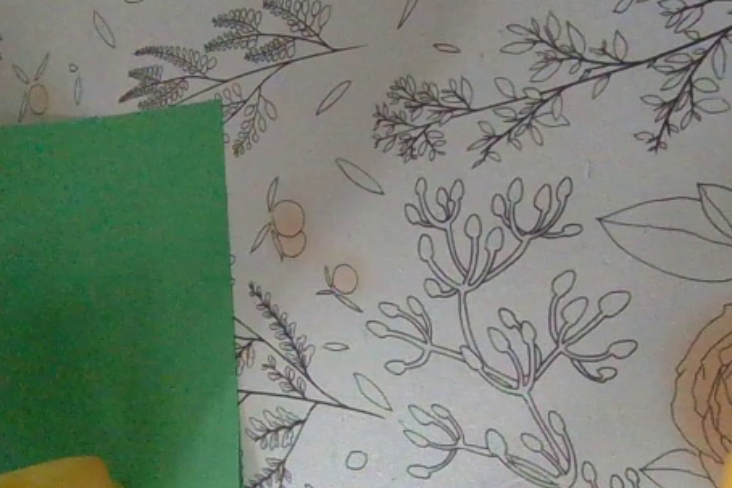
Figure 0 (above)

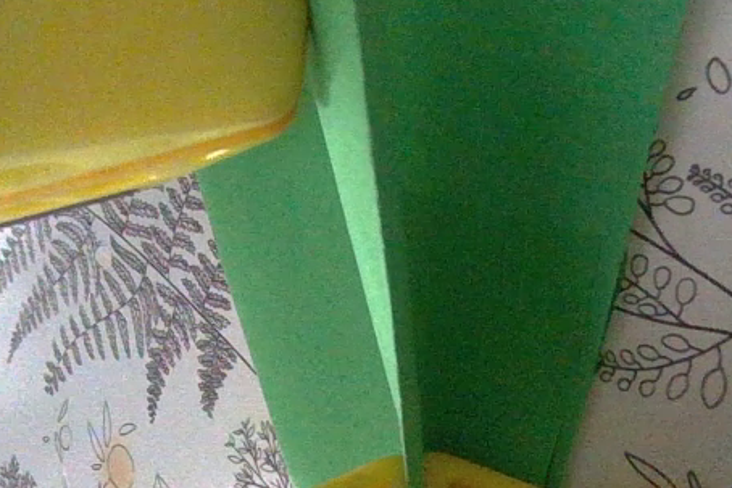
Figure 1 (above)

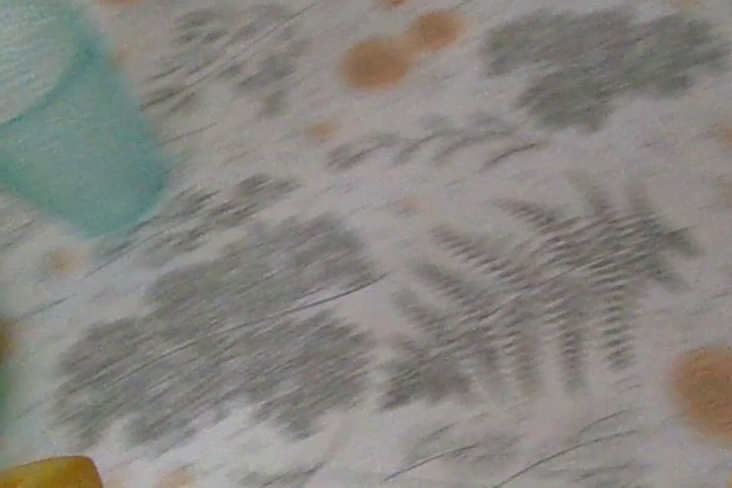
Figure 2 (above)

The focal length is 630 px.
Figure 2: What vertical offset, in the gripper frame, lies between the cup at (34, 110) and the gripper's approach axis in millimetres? Looks like 20 mm up.
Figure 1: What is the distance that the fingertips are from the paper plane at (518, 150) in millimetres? Around 51 mm, I'd say.
